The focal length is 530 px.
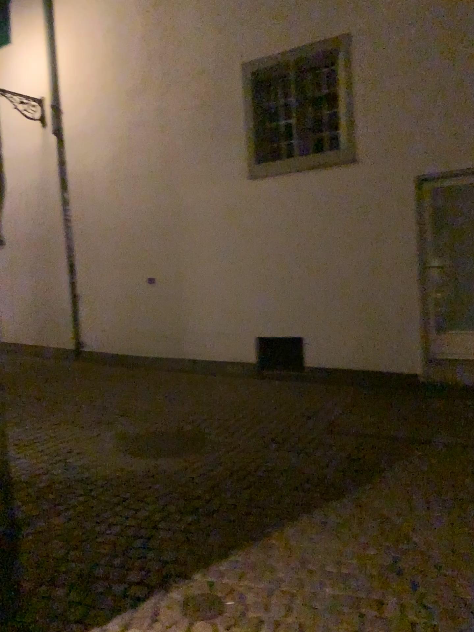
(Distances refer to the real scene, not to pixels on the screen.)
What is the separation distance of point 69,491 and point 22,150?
2.13 meters

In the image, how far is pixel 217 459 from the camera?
13.2 feet

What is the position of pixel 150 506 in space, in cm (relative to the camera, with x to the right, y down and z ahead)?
(-52, 121, 322)

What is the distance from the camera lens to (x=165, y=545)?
2.77 metres

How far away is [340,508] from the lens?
3146 mm

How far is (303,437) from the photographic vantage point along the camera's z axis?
4.41 meters

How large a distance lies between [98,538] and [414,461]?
7.29 feet

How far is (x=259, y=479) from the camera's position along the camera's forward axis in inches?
142

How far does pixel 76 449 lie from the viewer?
13.7 feet

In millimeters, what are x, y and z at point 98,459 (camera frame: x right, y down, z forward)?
(-1043, 1141, 3994)

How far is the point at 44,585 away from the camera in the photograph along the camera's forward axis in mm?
2443

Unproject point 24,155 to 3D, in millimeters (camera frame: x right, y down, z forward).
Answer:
(-1097, -798, 2730)

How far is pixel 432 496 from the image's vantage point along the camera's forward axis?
10.7 ft

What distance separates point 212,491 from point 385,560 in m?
1.23

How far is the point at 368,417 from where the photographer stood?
470 cm

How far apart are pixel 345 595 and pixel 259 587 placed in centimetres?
39
